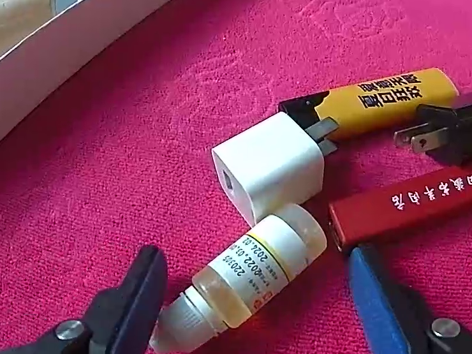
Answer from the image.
Camera-to-yellow lighter seen at 383,102 range in centimeters? Number only.

15.3

Estimate the dropper bottle seen at 227,292's real width, not how big it looks in the image. Answer in centimeters. Number only.

2.0

What's the distance from my viewpoint to the dropper bottle seen at 227,292 in centimeters? Number only.

10.4

